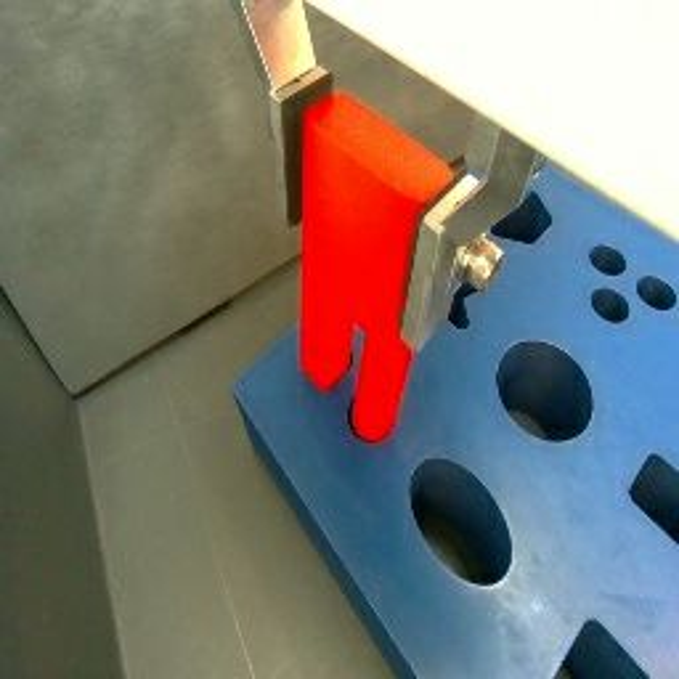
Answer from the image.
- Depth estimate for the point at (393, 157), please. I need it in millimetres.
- Approx. 125 mm
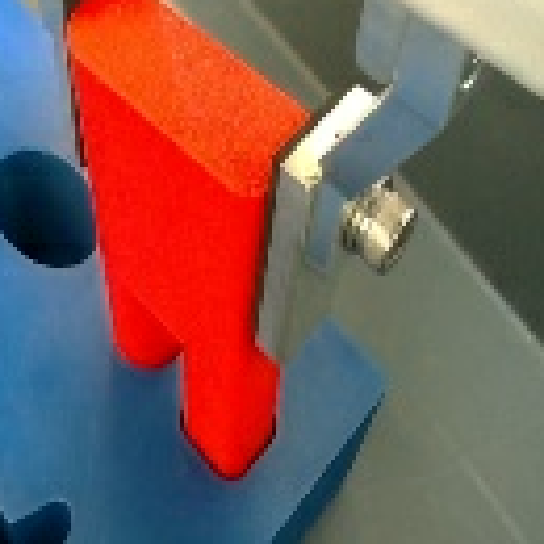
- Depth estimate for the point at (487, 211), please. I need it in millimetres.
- Approx. 288 mm
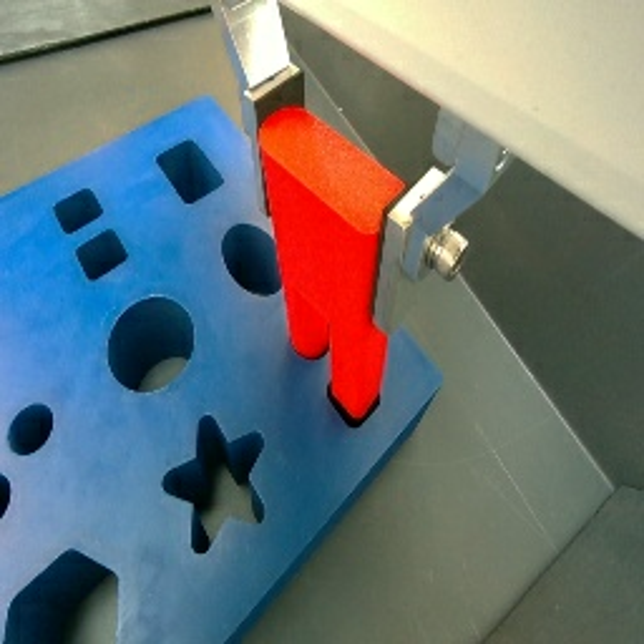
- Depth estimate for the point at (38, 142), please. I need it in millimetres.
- Approx. 327 mm
